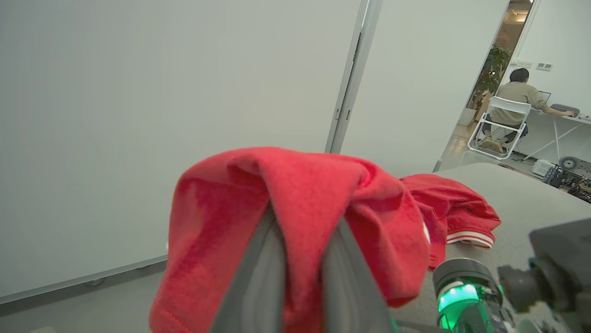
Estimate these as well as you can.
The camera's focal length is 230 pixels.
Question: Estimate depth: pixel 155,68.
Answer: Close to 0.416 metres.

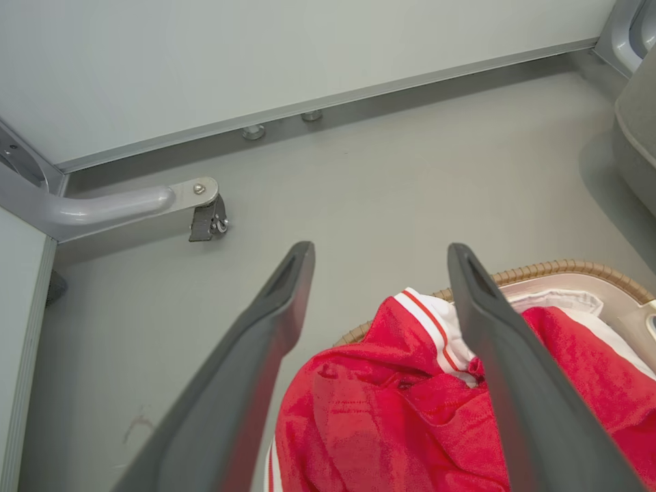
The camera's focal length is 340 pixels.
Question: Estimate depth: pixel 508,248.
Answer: Close to 0.433 metres.

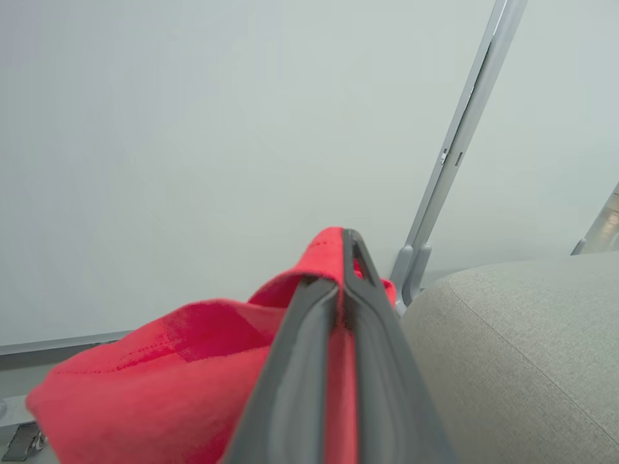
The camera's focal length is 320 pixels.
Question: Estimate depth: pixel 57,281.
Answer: Close to 0.506 metres.

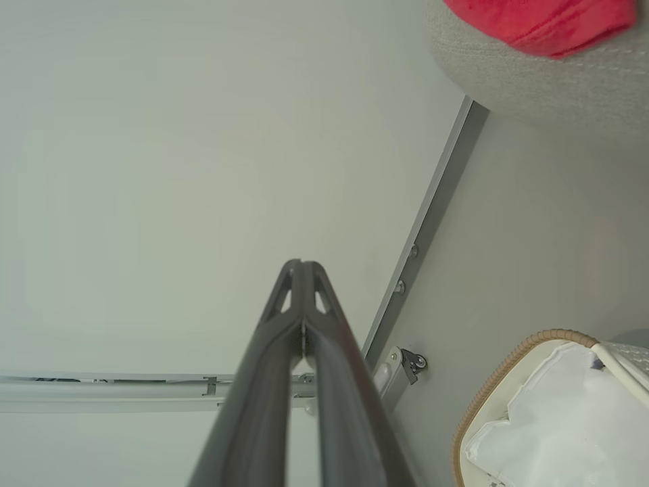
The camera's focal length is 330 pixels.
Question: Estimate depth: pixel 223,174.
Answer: Close to 0.601 metres.

